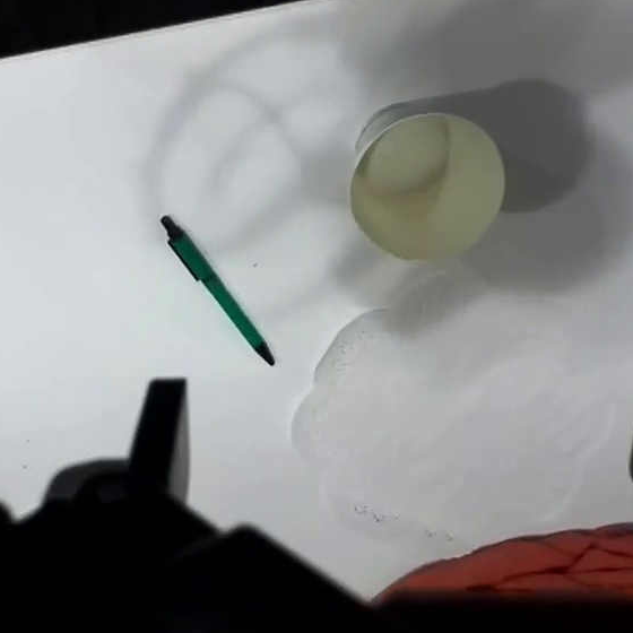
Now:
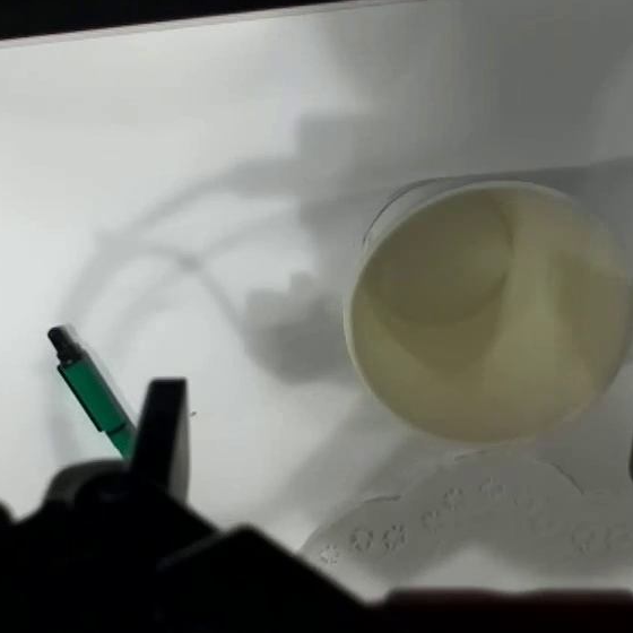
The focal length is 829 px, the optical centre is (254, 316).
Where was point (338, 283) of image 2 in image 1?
[343, 173]
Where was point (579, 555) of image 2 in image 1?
[506, 339]
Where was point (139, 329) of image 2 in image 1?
[217, 213]
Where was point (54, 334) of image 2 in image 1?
[164, 220]
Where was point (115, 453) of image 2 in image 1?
[205, 294]
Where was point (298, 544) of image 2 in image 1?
[325, 345]
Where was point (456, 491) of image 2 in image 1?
[424, 303]
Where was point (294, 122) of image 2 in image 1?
[308, 74]
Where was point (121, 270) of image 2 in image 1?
[204, 176]
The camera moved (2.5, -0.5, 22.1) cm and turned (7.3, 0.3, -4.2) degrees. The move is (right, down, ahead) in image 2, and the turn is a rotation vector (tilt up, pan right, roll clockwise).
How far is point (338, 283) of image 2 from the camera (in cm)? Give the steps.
In image 1: (343, 173)
Lens distortion: small
Without the rotation = (343, 173) rotated by (-7.3, -0.3, 4.2) degrees = (344, 287)
Parallax in x = 344 − 338 = 6 px, too small to triangulate
Depth by eye ≈ 36.7 cm
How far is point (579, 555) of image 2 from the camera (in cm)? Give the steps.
In image 1: (506, 339)
Lens distortion: small
Without the rotation = (506, 339) rotated by (-7.3, -0.3, 4.2) degrees = (498, 464)
Parallax in y = 464 − 555 = -91 px
Pixels from centre = 464 − 316 = 148 px
Depth = (focal length × move down − pixels from centre × move ahead) / parallax = (829 × (-0.5) − 148 × 22.1) / (-91) = (-414.5 − 3270.8) / (-91) = -3685.3 / (-91) = 40.5 cm
